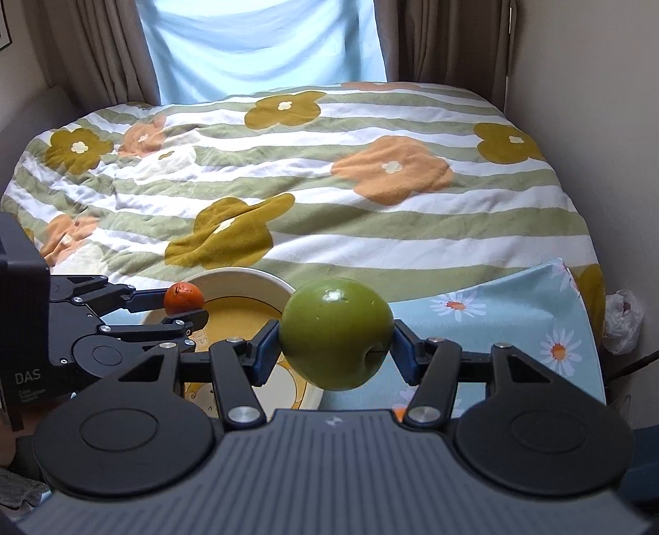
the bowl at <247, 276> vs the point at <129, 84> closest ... bowl at <247, 276>
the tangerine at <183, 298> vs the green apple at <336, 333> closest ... green apple
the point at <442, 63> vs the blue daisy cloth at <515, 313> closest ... blue daisy cloth at <515, 313>
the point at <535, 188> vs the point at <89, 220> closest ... point at <535, 188>
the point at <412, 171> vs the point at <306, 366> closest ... point at <306, 366>
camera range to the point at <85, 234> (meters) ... 0.696
